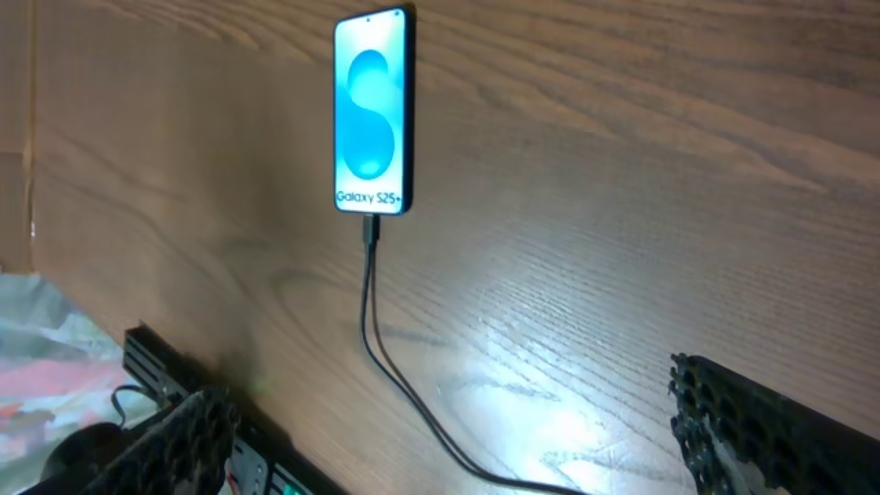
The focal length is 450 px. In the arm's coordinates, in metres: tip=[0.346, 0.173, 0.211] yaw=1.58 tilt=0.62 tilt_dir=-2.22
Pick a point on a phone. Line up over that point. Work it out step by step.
Phone: at (371, 116)
Spot straight below the gripper: (608, 280)
Gap right in the image ~ -0.179 m
Gap up in the image ~ 0.121 m
Image right, in the arm's axes = (cos(yaw), sin(yaw)) = (cos(1.58), sin(1.58)) = (-0.009, 1.000)
Image up, in the arm's axes = (-sin(yaw), cos(yaw)) = (-1.000, -0.009)
Move = gap right * image right + gap up * image up = -0.179 * (-0.009, 1.000) + 0.121 * (-1.000, -0.009) = (-0.119, -0.180) m
Target = tip + move = (0.346, 0.173) + (-0.119, -0.180) = (0.227, -0.007) m
Length of the move = sqrt((-0.119)**2 + (-0.180)**2) = 0.216 m
Lined up before moving (within 0.02 m)? 0.216 >= 0.02, so no
